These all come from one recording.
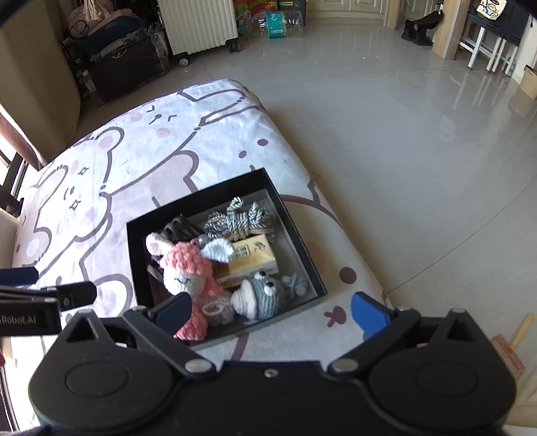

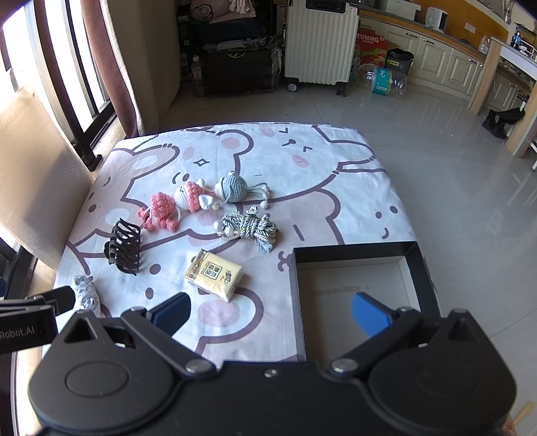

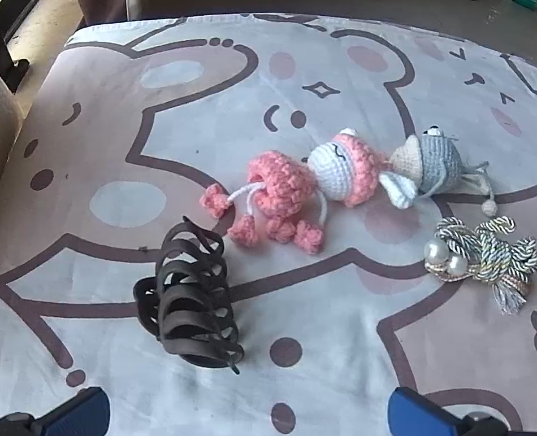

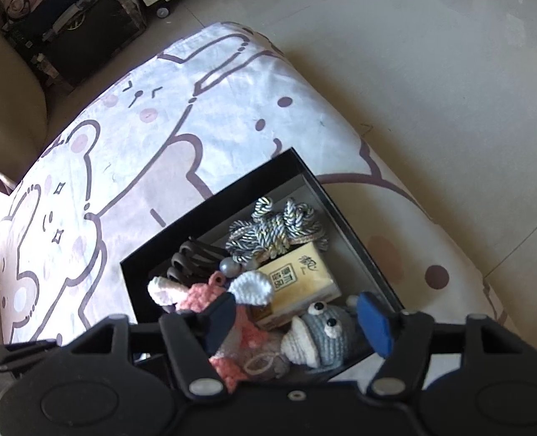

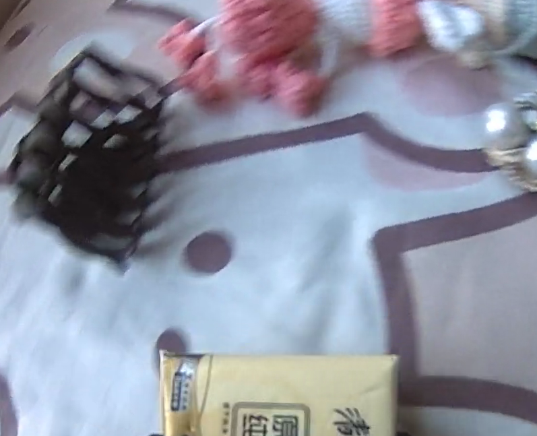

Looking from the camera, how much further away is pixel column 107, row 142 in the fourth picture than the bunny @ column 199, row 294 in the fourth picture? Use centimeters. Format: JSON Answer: {"result_cm": 24.4}
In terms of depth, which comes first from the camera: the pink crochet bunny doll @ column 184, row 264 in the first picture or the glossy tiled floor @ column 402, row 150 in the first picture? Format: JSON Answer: {"result": "pink crochet bunny doll"}
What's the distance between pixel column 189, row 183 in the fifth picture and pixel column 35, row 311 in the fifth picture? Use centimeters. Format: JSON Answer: {"result_cm": 9.1}
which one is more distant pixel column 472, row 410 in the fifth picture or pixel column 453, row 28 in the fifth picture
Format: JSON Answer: {"result": "pixel column 453, row 28 in the fifth picture"}
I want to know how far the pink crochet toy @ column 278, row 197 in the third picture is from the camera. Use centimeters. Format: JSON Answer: {"result_cm": 27.5}
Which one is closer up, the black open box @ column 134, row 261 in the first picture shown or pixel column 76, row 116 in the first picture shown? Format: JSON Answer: {"result": "black open box @ column 134, row 261 in the first picture shown"}
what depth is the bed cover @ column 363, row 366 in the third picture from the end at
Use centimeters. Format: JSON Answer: {"result_cm": 25.4}
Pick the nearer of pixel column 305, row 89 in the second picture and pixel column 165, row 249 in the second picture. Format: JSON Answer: {"result": "pixel column 165, row 249 in the second picture"}
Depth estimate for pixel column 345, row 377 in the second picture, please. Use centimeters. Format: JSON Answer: {"result_cm": 5.1}
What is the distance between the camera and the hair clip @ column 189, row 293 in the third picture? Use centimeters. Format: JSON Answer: {"result_cm": 21.7}
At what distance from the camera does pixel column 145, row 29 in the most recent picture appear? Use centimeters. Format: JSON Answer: {"result_cm": 28.3}
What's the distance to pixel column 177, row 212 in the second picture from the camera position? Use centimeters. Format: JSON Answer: {"result_cm": 41.9}
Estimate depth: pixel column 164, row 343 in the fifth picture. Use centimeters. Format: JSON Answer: {"result_cm": 18.5}
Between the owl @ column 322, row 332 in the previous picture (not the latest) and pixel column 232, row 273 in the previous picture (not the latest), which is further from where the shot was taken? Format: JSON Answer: {"result": "pixel column 232, row 273 in the previous picture (not the latest)"}
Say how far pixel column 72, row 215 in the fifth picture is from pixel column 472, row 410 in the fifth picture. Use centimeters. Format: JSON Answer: {"result_cm": 16.0}
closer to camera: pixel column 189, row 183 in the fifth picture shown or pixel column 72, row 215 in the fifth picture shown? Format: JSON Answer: {"result": "pixel column 72, row 215 in the fifth picture shown"}
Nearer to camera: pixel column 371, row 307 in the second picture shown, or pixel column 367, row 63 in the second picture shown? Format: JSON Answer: {"result": "pixel column 371, row 307 in the second picture shown"}
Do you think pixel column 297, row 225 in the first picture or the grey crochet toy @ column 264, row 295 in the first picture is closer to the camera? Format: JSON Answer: {"result": "grey crochet toy @ column 264, row 295 in the first picture"}
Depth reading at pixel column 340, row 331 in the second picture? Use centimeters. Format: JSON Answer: {"result_cm": 32.0}
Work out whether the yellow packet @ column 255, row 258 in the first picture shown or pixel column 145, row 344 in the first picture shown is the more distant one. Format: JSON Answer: {"result": "yellow packet @ column 255, row 258 in the first picture shown"}
